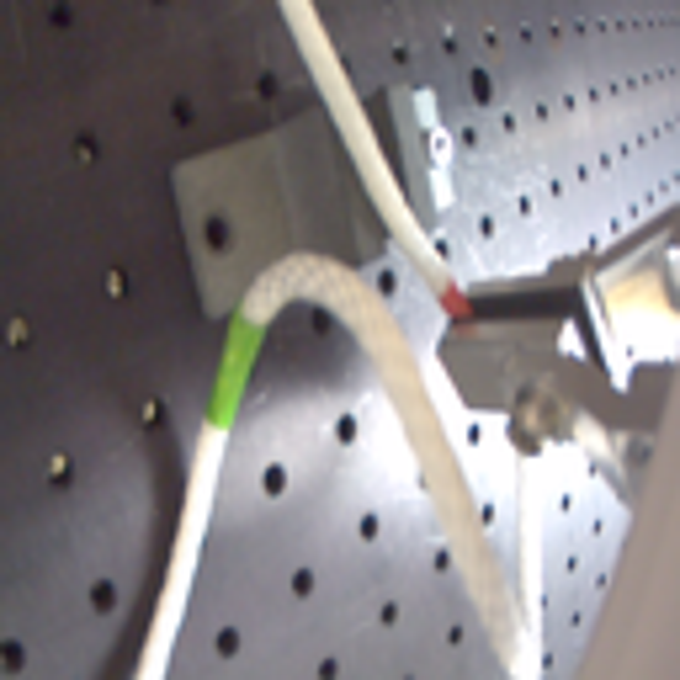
depth from camera for pixel (353,475)
Tell me briefly.
6.2 inches or so.
Please determine how far apart pixel (353,475) and pixel (45,565) are. Tell me briefly.
Roughly 3.3 inches.
Could you estimate how far pixel (438,268) is from the camera? Answer in a sentence.
Pixel (438,268) sits about 4.6 inches away.
Depth reading at pixel (55,560)? Tell me briefly.
Somewhere near 4.3 inches.
Please tell me the depth of pixel (124,363) as seen from the camera. Tell me briefly.
Estimated at 4.7 inches.
What is the depth value of pixel (215,151)? Answer in a sentence.
It's roughly 5.0 inches from the lens.
How far away from the viewer does pixel (45,565) sit? Tell me briefly.
4.3 inches from the camera.
